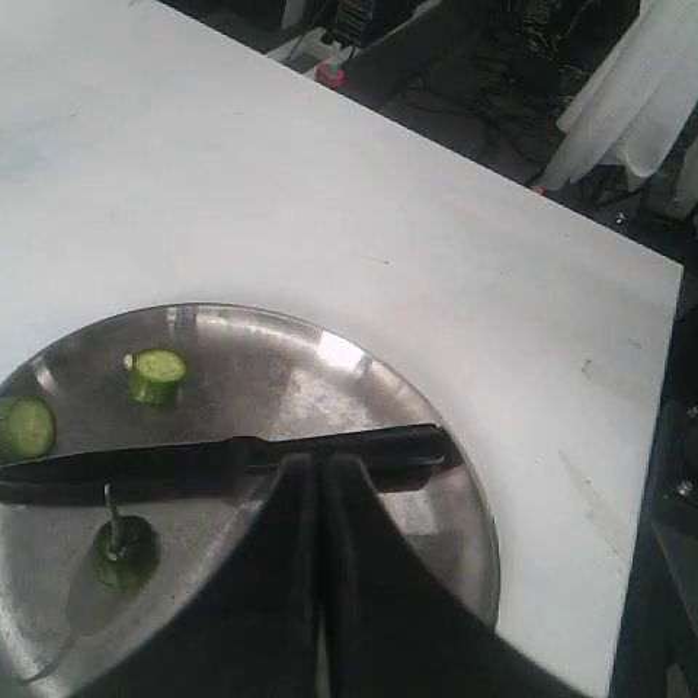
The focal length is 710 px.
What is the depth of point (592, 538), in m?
0.393
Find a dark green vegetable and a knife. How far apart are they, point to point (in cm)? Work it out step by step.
Dark green vegetable: pixel (125, 551), depth ≈ 31.6 cm
Knife: pixel (403, 457), depth ≈ 39.3 cm
Offset in the image plane ≈ 13.5 cm
Depth offset = 39.3 − 31.6 = 7.7 cm
Distance = √(offset in the image plane² + depth offset²) = √(13.5² + 7.7²) = 15.5 cm
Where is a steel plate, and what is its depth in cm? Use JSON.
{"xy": [28, 610], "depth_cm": 29.4}
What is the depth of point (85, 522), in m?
0.328
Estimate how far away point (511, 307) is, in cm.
53.6
